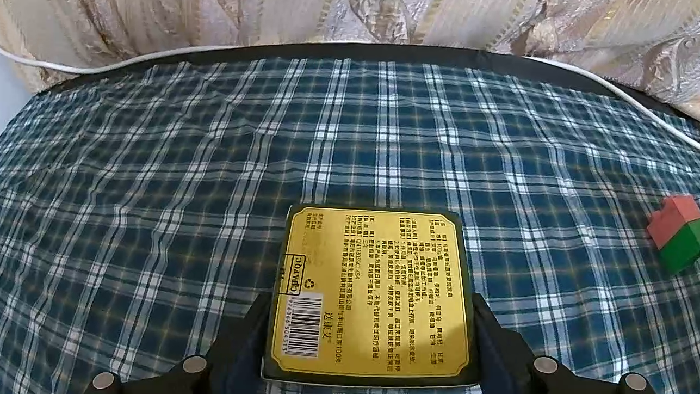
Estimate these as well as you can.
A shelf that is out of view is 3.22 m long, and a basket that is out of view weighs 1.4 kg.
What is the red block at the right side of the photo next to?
A green block
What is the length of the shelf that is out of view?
3.22 m
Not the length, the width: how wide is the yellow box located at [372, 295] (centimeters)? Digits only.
6.4
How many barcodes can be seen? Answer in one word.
One
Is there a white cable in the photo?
Yes, a white cable runs along the far side of the checked cloth.
